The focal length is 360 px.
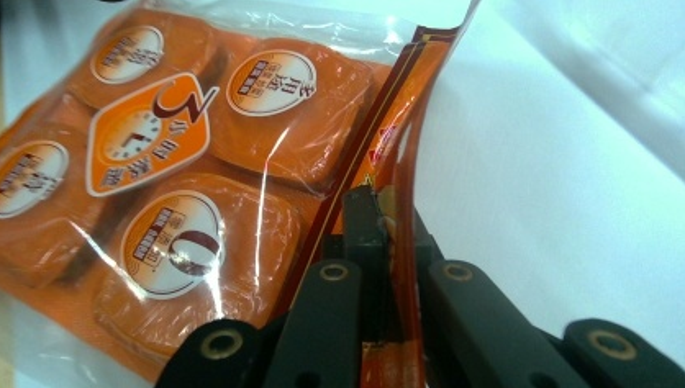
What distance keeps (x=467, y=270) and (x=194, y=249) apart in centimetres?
8.6

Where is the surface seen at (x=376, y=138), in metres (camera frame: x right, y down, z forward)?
(0.012, -0.020, 0.130)

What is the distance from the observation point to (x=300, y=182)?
5.02 inches

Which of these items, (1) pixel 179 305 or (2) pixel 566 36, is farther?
(2) pixel 566 36

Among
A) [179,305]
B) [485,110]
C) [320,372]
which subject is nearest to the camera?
[320,372]

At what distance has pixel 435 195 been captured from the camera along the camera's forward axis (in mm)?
145

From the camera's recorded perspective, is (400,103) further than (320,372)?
Yes

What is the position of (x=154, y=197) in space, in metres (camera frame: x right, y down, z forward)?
(-0.066, 0.001, 0.124)

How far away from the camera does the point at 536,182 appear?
142mm

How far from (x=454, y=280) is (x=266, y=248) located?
6.7 cm

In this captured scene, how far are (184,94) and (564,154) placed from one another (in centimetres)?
15.8

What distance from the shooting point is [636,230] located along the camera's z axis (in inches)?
5.13

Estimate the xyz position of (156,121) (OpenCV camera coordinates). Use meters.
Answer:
(-0.072, -0.028, 0.138)

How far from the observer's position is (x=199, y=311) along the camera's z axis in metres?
0.11

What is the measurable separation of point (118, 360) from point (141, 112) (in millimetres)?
92

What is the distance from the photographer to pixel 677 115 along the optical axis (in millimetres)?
148

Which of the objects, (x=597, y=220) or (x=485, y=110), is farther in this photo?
(x=485, y=110)

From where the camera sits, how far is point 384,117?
13.5 cm

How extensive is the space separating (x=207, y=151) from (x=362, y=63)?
0.245ft

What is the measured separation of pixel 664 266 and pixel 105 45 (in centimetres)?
24.4

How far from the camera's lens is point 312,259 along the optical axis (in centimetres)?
11.8

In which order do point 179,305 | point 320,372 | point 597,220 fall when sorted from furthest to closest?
point 597,220, point 179,305, point 320,372

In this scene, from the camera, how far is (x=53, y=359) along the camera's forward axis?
0.13 m
